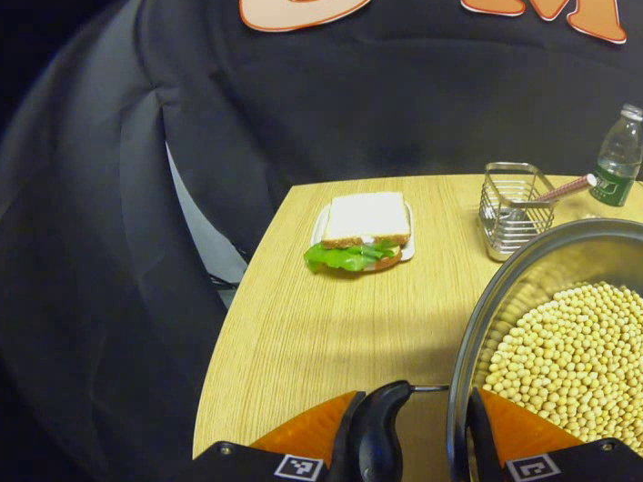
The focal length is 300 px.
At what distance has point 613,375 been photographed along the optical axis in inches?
3.90

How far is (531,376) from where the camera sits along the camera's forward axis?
127 millimetres

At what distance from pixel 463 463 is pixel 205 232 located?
83.0 centimetres

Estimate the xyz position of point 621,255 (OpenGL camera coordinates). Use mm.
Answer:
(219, -9, -130)

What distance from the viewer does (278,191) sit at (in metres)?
0.73

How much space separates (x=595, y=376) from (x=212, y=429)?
0.35 meters

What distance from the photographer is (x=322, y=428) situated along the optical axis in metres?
0.09

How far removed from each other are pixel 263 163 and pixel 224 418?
0.60 meters

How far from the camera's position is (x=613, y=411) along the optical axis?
0.265 ft

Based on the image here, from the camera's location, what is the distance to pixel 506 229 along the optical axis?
0.939 ft

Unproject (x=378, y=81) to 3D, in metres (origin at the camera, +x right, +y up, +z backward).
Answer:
(0.083, 0.343, -0.468)

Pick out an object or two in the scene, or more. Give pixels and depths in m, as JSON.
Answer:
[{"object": "plate", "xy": [409, 247], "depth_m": 0.356}]

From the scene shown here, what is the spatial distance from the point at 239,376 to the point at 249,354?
3.3 cm

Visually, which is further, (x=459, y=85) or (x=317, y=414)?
(x=459, y=85)

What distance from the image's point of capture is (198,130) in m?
0.61

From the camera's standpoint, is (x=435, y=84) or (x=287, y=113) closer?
(x=435, y=84)

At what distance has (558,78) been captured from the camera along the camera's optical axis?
1.086 feet

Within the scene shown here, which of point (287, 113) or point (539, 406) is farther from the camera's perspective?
point (287, 113)
